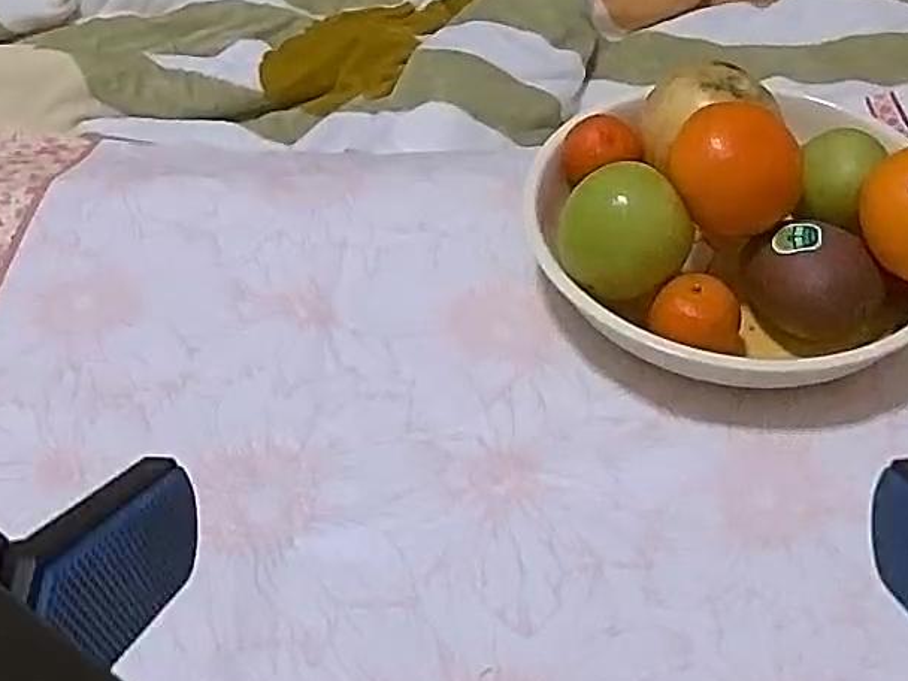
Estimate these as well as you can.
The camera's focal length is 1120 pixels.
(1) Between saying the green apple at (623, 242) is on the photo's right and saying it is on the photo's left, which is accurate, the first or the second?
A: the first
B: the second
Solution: A: the first
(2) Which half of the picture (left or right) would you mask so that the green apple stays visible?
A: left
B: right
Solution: A: left
